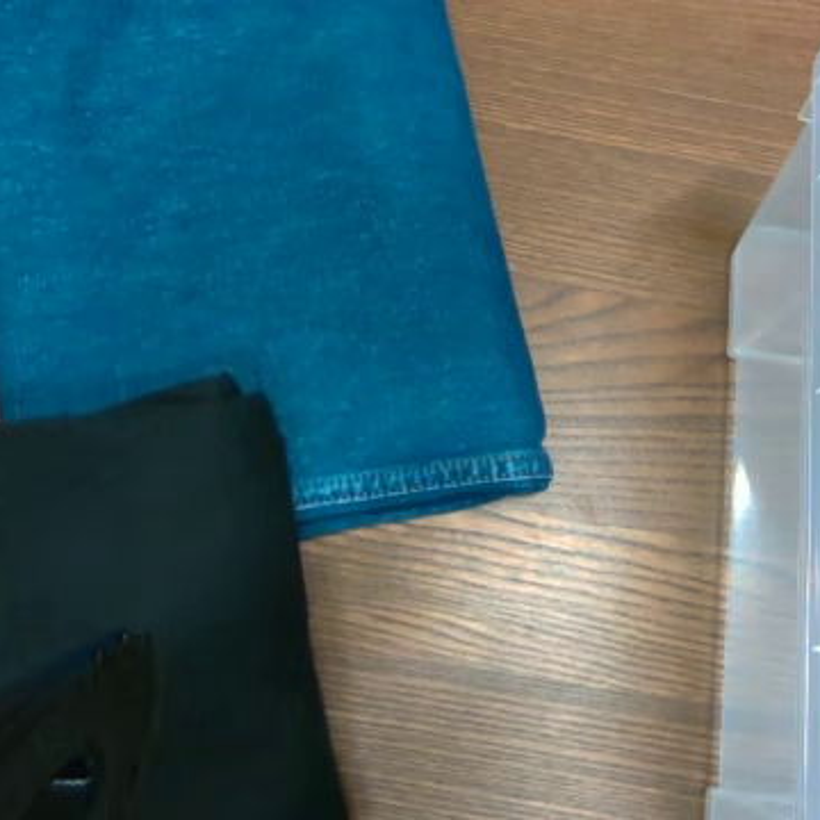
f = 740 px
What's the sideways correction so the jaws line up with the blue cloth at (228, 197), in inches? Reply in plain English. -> Looks like 4.8in to the left.
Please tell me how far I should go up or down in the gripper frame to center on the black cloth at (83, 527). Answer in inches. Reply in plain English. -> You'd move 3.0in down.
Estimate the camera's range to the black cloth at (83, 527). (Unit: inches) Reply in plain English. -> It's 10.1in away.
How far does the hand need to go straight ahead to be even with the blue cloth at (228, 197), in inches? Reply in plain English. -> 10.3in or so.
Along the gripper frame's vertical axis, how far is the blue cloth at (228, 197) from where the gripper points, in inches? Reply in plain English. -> The blue cloth at (228, 197) is 0.6in up.
